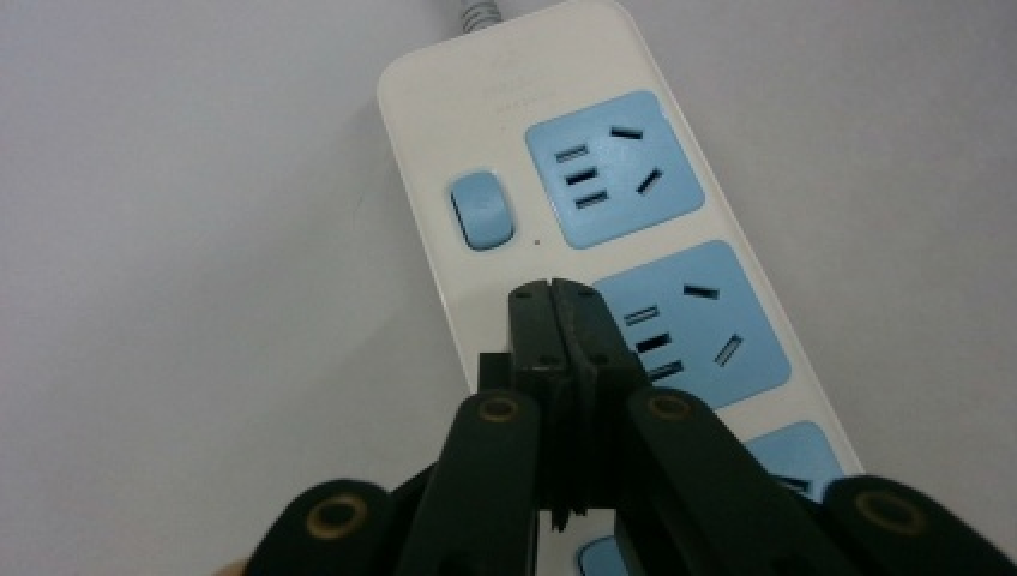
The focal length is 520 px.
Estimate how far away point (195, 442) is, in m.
0.141
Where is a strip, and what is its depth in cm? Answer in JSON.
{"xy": [420, 109], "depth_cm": 13.4}
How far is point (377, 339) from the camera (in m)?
0.146
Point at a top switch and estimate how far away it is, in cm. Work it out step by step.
Position in the image: (480, 210)
Endpoints: (459, 218), (507, 202)
Size in the image = √((507 − 459)² + (218 − 202)²) = 51 px
Actual size ≈ 1.2 cm
Distance = focal length × actual size / size in the image = 520 × 1.2 / 51 = 12.2 cm
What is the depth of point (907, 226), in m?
0.148
